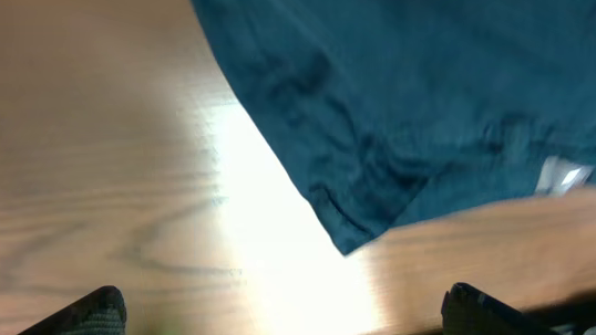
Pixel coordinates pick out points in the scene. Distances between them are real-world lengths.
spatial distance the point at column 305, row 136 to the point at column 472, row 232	165 mm
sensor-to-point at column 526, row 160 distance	251 mm
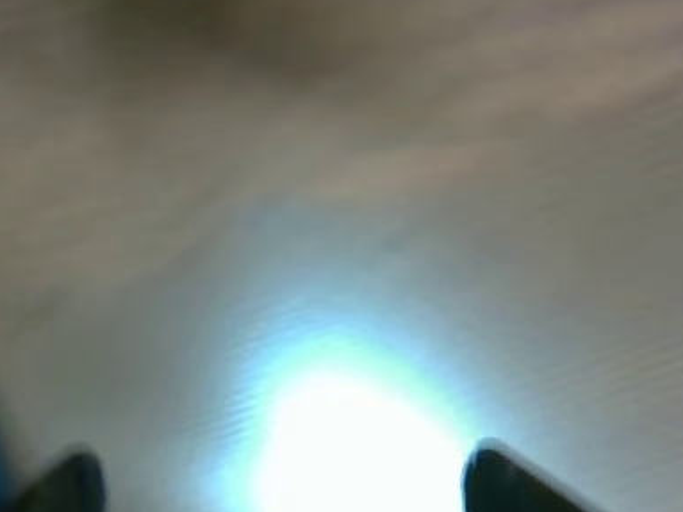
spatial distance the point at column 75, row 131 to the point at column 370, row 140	95 mm
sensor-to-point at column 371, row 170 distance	196 mm
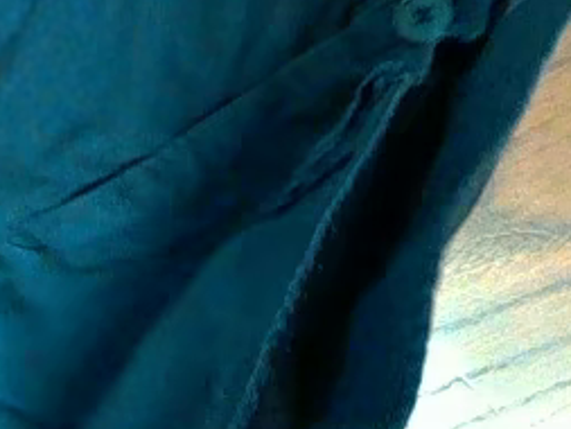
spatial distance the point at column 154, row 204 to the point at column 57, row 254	46 mm
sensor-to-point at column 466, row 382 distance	281 mm
